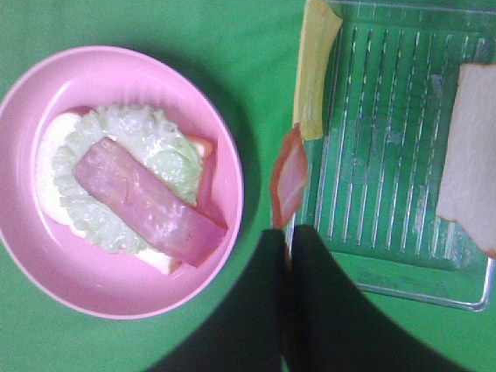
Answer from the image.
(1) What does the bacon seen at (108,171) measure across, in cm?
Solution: Somewhere near 4.4 cm.
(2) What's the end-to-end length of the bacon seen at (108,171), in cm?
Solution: around 12.2 cm
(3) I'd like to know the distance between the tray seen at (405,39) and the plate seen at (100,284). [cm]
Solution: Just about 30.9 cm.
